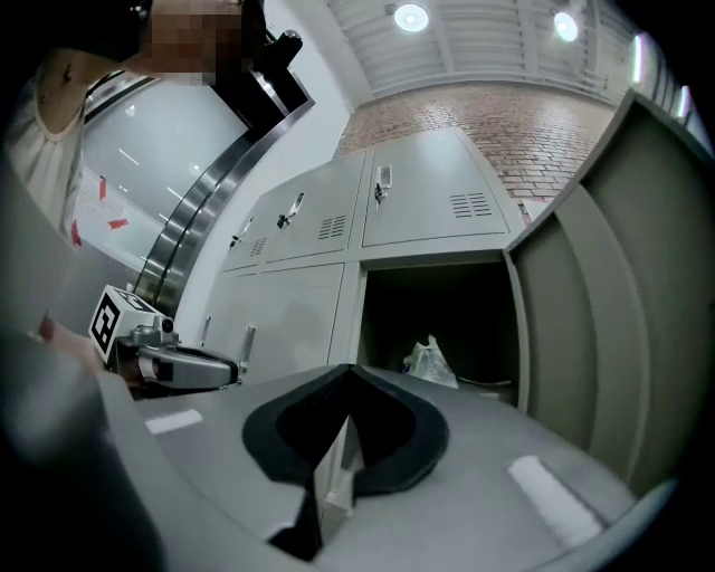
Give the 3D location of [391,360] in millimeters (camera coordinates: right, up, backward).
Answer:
(91, -203, -417)

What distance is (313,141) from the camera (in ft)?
3.95

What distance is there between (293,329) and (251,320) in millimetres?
146

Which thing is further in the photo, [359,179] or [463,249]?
[359,179]

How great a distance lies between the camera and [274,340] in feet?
1.03

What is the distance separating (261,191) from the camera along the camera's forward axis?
773 mm

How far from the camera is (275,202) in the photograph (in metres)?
0.59

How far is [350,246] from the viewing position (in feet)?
1.10

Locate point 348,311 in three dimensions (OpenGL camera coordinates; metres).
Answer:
(-0.015, -0.046, -0.278)

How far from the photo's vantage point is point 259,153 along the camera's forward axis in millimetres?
724

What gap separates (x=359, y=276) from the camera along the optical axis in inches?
11.83

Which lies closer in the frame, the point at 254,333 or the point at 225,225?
the point at 254,333

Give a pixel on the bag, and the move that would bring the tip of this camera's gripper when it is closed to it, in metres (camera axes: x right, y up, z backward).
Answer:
(430, 363), offset (0.128, -0.079, -0.143)

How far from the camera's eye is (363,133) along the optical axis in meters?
1.51

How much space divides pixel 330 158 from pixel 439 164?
61.31 inches

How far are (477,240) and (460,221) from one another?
0.05 meters

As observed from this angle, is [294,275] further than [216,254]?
No

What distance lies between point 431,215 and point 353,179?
271mm
